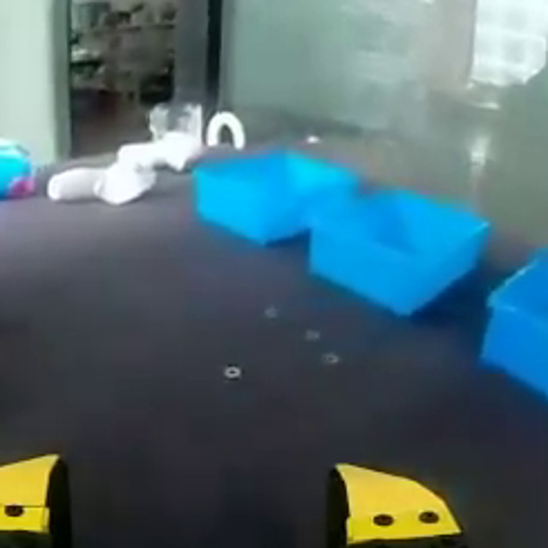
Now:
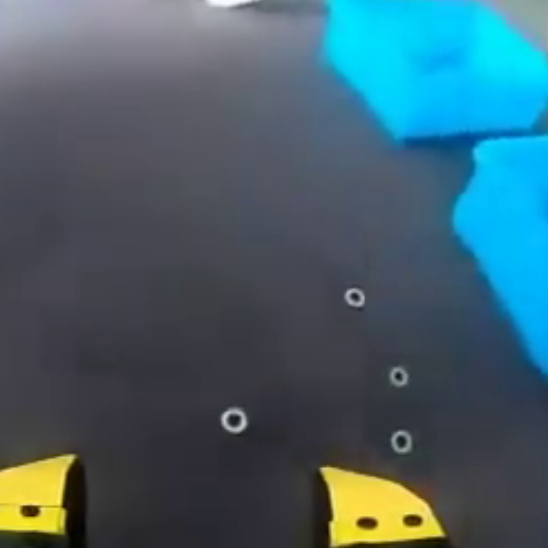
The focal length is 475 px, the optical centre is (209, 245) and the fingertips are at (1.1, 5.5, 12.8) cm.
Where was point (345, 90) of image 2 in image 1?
[219, 229]
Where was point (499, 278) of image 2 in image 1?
[355, 283]
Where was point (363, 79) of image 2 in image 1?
[228, 217]
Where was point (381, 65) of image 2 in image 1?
[239, 203]
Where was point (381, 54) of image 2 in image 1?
[235, 196]
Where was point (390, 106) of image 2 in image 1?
[251, 225]
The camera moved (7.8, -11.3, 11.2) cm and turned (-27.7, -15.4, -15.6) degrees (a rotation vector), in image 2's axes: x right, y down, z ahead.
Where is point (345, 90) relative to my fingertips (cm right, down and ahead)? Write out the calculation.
Match in image 1: (219, 229)
Lens distortion: too large to triangulate
Estimated depth ≈ 30.4 cm
Right of the camera ≈ 9.3 cm
Down from the camera ≈ -10.6 cm
From the fingertips = (right, down, depth) - fingertips = (9.3, -10.6, 30.4) - (1.1, 5.5, 12.8) = (8.2, -16.1, 17.6) cm
Between the fingers? no
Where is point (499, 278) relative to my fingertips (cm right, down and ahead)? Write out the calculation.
Match in image 1: (355, 283)
Lens distortion: large, but it mostly cancels out here
Corrected for the turn = (355, 283) rotated by (27.7, 15.4, 15.6) degrees = (543, 101)
Disparity in y = 101 - 278 = -177 px
Pixels from centre = 101 - 245 = -144 px
Depth = (focal length * move down - pixels from centre * move ahead) / disparity = (475 * (-11.3) - (-144) * 11.2) / (-177) = (-5367.5 - (-1612.8)) / (-177) = -3754.7 / (-177) = 21.2 cm
Right of the camera ≈ 15.0 cm
Down from the camera ≈ 1.7 cm
From the fingertips = (right, down, depth) - fingertips = (15.0, 1.7, 21.2) - (1.1, 5.5, 12.8) = (13.9, -3.8, 8.4) cm
Between the fingers? no
